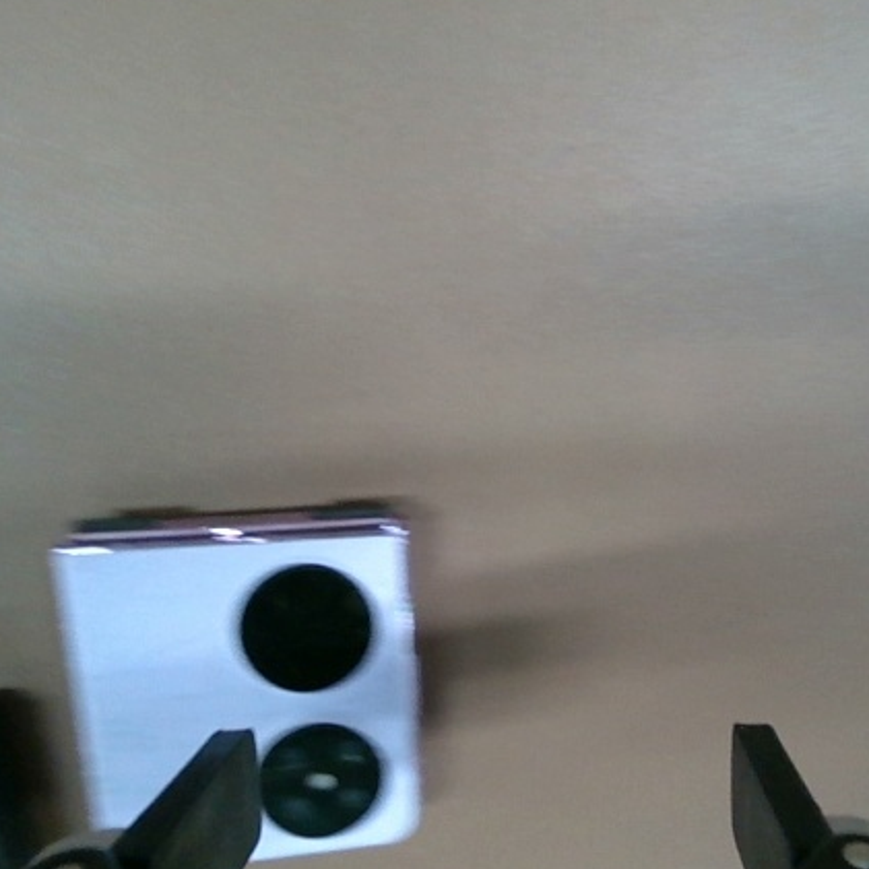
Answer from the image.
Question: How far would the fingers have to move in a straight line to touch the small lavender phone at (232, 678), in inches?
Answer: 2.6

